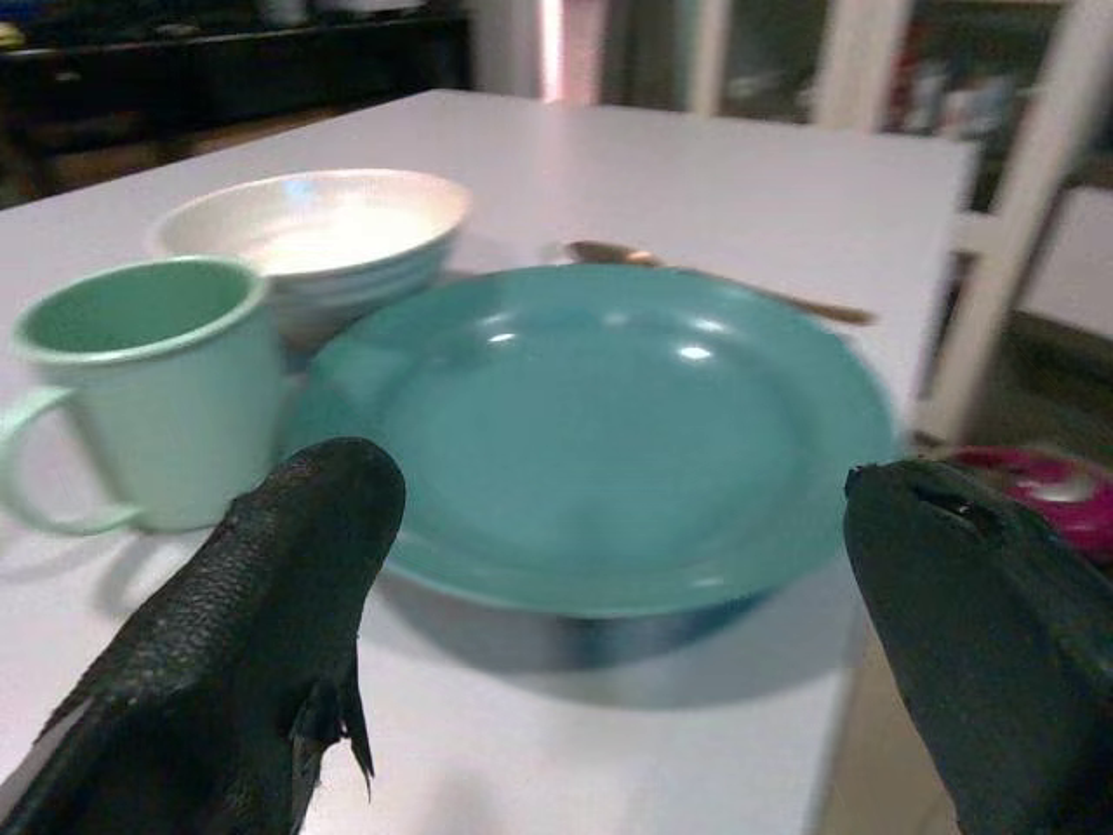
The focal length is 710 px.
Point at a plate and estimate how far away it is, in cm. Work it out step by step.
Location: (619, 442)
Opposite edges: (288, 430), (892, 451)
Apparent size = sqrt((892 - 288)**2 + (451 - 430)**2) = 604 px
True size ~ 22.6 cm
Distance = focal length * true size / apparent size = 710 * 22.6 / 604 = 26.6 cm
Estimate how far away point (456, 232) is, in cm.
36.5
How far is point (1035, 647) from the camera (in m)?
0.064
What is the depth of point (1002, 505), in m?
0.076
